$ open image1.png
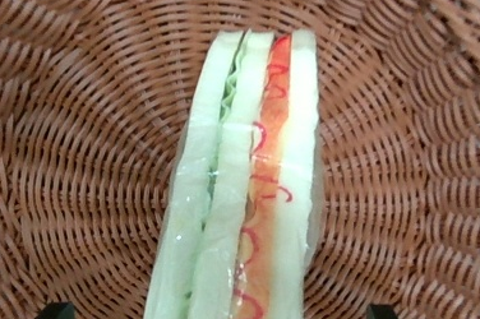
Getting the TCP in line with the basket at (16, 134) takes 11.5 cm left and 4.6 cm up.
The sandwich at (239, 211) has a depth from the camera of 16.8 cm.
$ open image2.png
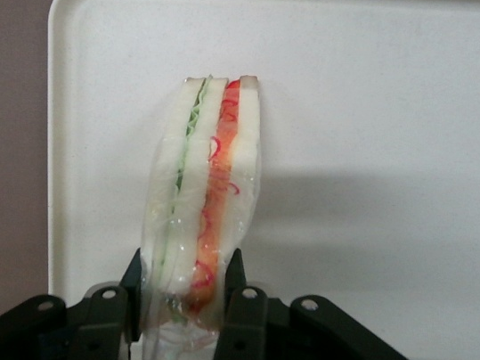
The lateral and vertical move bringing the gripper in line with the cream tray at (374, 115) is 11.7 cm right and 6.7 cm up.
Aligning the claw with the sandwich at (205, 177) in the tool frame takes 0.7 cm right and 4.3 cm up.
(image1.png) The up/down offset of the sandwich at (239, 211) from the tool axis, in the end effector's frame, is 3.1 cm up.
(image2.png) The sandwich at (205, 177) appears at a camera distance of 15.4 cm.
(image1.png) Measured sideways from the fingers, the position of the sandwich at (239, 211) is 0.5 cm right.
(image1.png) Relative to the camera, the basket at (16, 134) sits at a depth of 25.9 cm.
